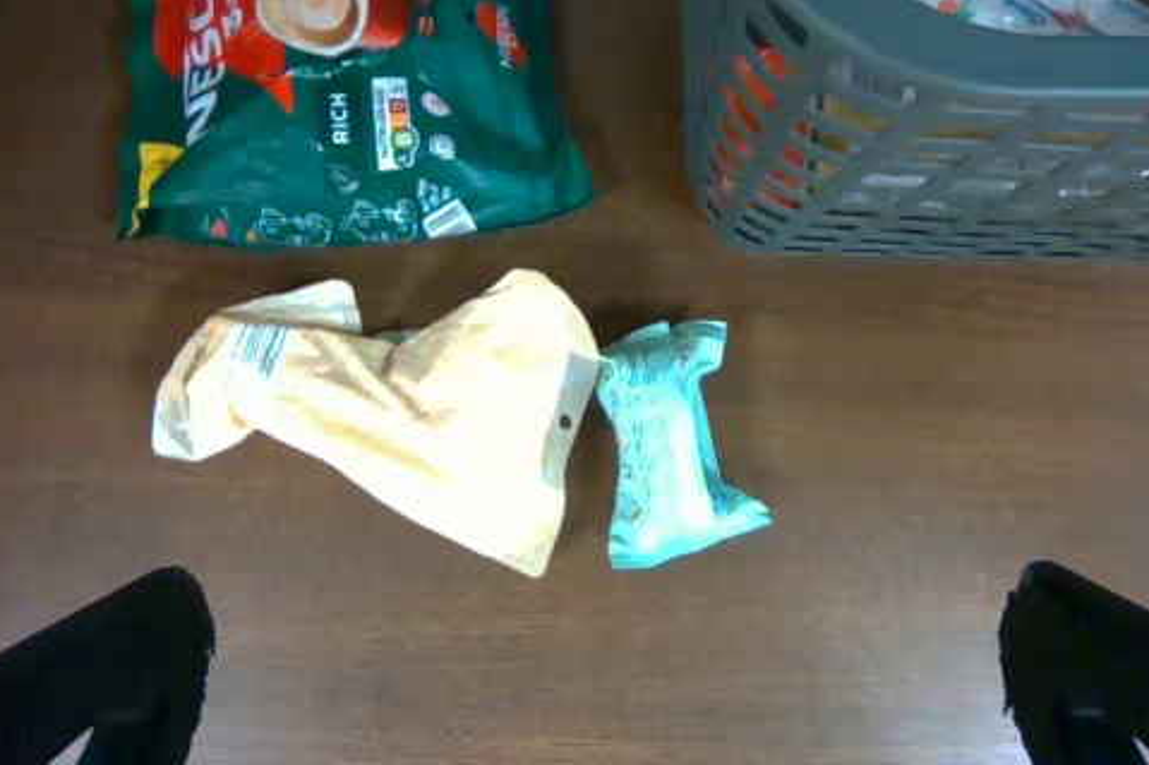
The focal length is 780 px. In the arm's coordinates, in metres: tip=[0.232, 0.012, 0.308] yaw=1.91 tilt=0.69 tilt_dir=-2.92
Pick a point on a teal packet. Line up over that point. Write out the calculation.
Teal packet: at (682, 511)
Going straight down, the gripper lands at: (571, 537)
Error right in the image ≈ 0.052 m
Error up in the image ≈ 0.013 m
Image right, in the arm's axes = (cos(yaw), sin(yaw)) = (cos(1.91), sin(1.91)) = (-0.333, 0.943)
Image up, in the arm's axes = (-sin(yaw), cos(yaw)) = (-0.943, -0.333)
Move = error right × image right + error up × image up = 0.052 × (-0.333, 0.943) + 0.013 × (-0.943, -0.333) = (-0.030, 0.045) m
New position = tip + move = (0.232, 0.012) + (-0.030, 0.045) = (0.202, 0.057) m
Length of the move = √((-0.030)² + 0.045²) = 0.054 m
Lined up before moving (within 0.02 m)? 0.054 ≥ 0.02, so no
